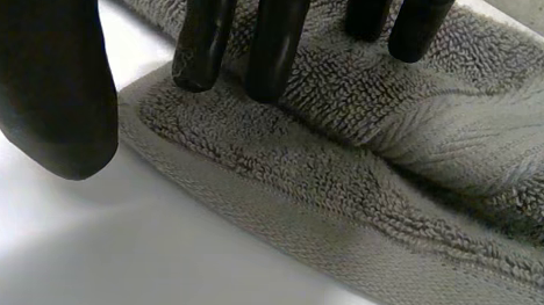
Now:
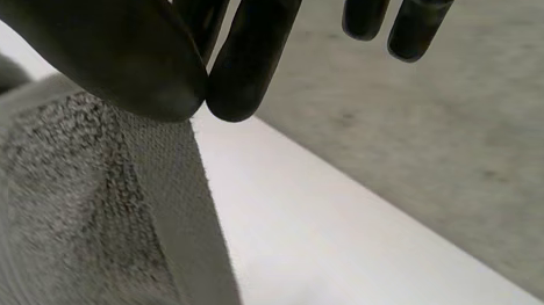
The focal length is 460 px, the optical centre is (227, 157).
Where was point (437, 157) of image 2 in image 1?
out of view
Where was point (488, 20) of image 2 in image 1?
out of view
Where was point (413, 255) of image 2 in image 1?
out of view
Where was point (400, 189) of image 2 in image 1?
out of view
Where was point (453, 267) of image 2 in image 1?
out of view
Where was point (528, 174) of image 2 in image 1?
out of view
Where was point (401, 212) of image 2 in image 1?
out of view
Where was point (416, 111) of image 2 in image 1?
out of view
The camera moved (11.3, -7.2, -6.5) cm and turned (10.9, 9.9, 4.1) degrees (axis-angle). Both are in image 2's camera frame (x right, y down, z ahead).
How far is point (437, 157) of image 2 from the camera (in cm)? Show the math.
Match in image 1: out of view, so can't triangulate
Depth ~ 62.2 cm
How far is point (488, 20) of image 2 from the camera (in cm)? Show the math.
Match in image 1: out of view, so can't triangulate
Depth ~ 56.3 cm
